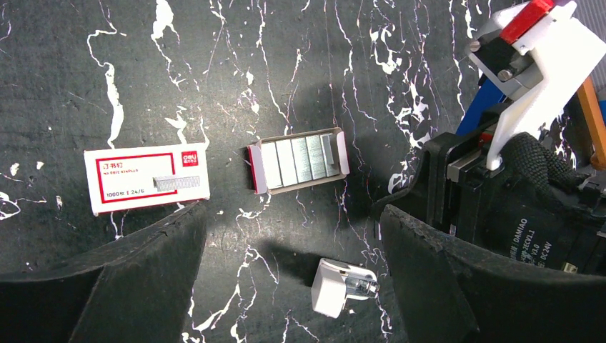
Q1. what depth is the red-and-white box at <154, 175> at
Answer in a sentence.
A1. The z-distance from the camera to the red-and-white box at <154, 175> is 19.2 cm.

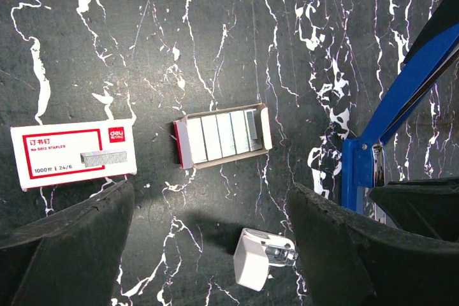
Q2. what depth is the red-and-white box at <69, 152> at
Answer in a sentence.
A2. The z-distance from the camera to the red-and-white box at <69, 152> is 17.1 cm.

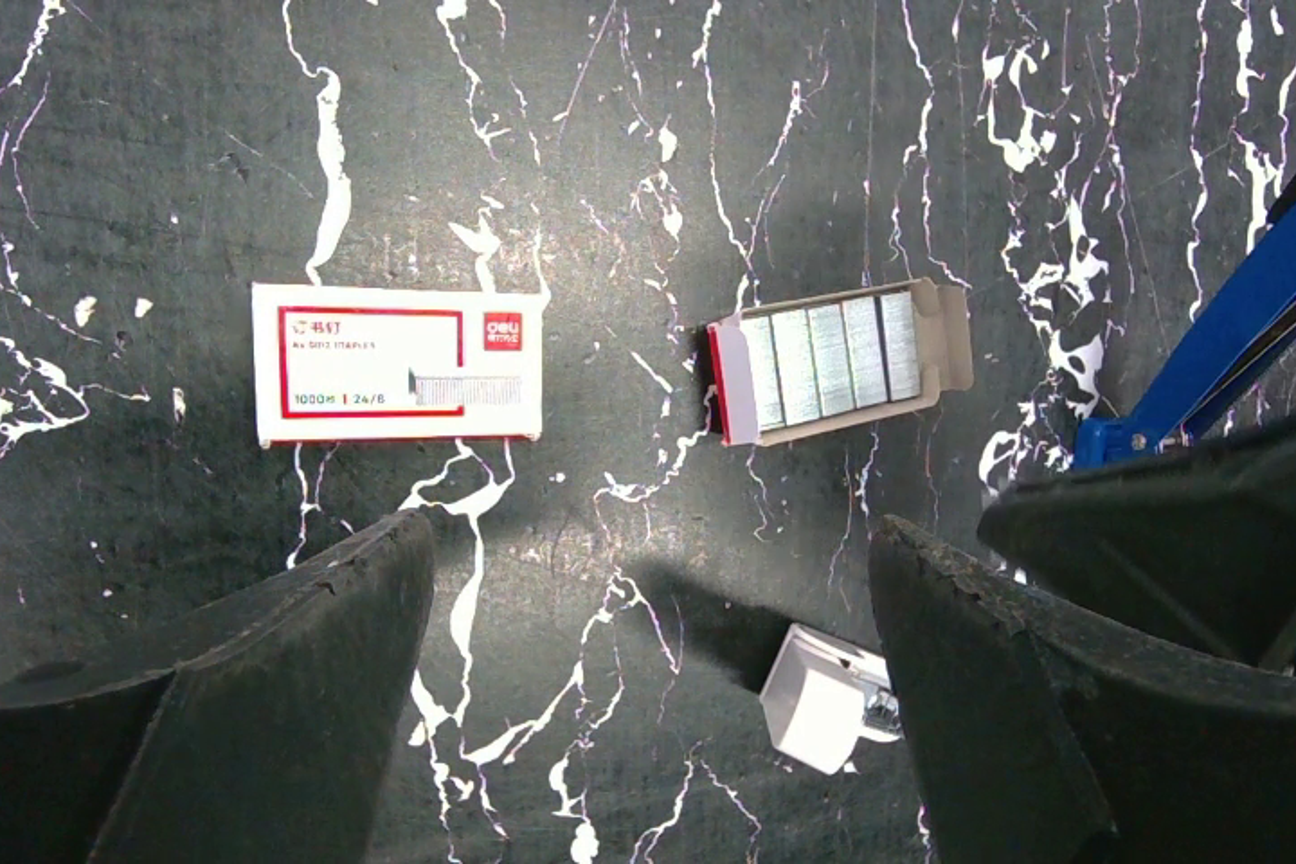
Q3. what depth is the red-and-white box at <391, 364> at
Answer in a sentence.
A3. The z-distance from the camera to the red-and-white box at <391, 364> is 19.1 cm.

